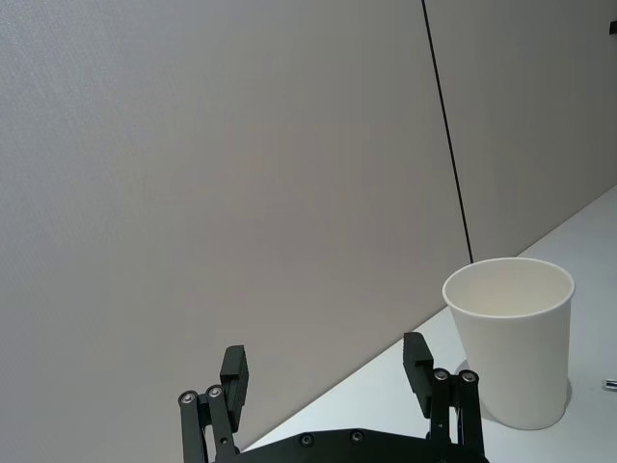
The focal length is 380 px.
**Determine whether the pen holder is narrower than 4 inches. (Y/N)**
Y

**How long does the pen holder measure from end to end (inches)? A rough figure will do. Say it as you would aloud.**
five inches

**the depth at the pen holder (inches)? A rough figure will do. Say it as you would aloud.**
ten inches

